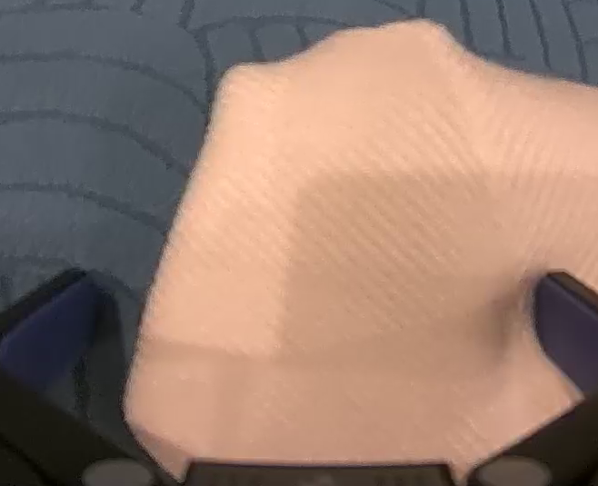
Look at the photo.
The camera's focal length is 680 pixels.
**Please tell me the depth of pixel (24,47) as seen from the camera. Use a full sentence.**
The camera sees pixel (24,47) at a depth of 21 cm.

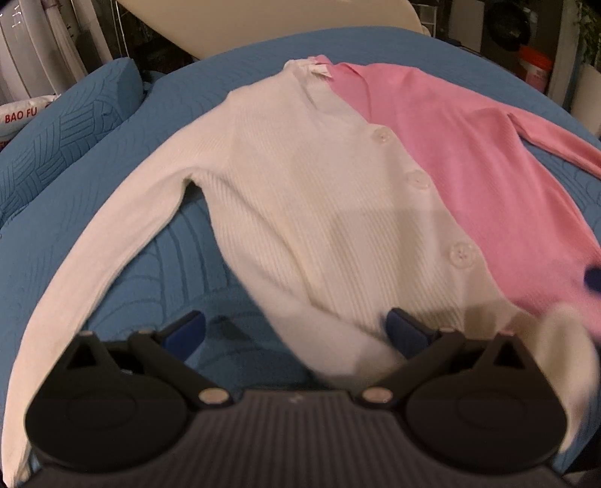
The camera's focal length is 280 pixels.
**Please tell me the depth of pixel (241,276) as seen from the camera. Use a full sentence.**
The camera sees pixel (241,276) at a depth of 16 cm.

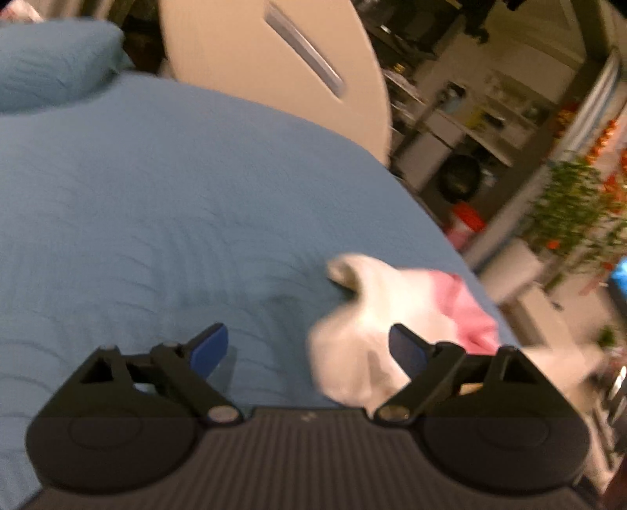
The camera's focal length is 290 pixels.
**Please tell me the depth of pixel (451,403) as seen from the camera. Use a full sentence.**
The camera sees pixel (451,403) at a depth of 6 cm.

